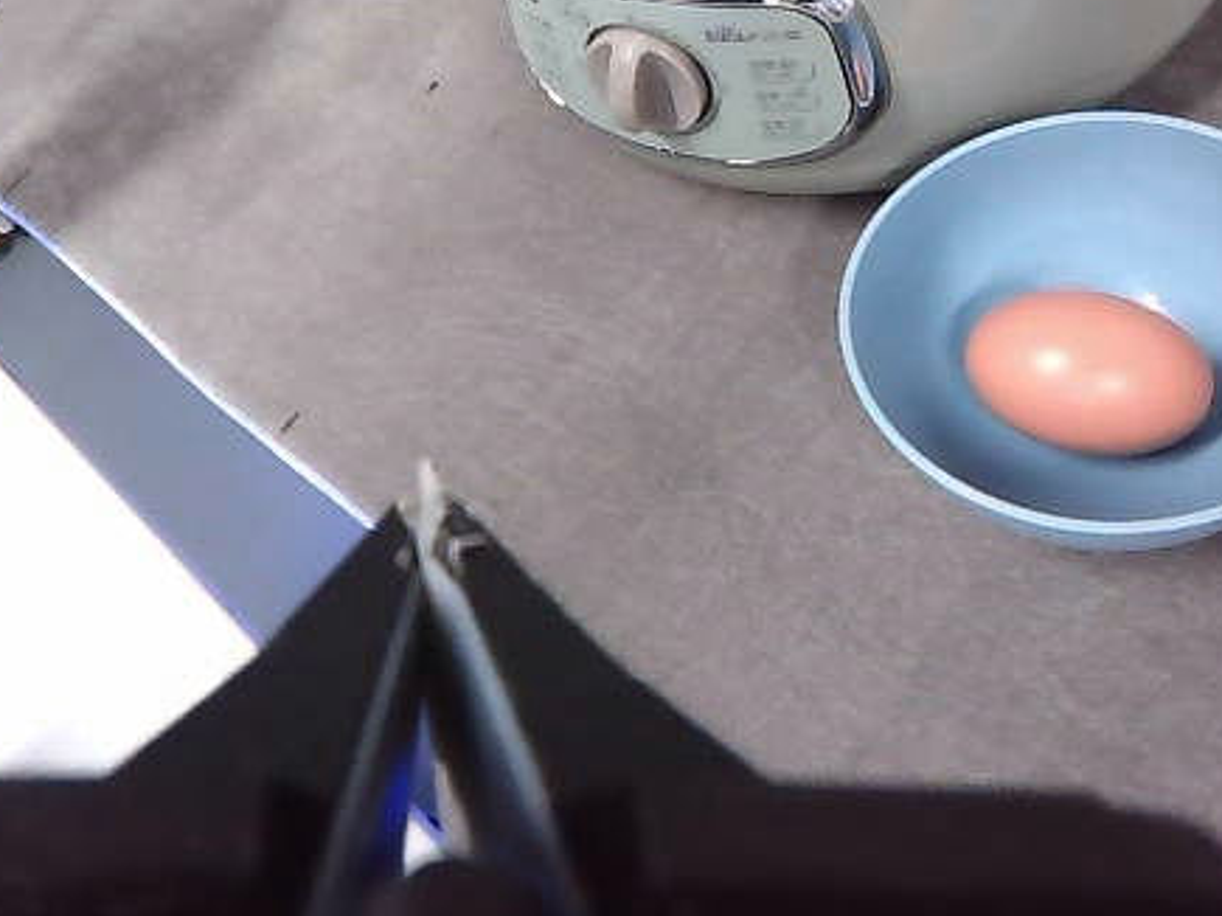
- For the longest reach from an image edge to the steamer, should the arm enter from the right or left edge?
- Left.
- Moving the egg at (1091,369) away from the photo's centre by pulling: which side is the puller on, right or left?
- Right.
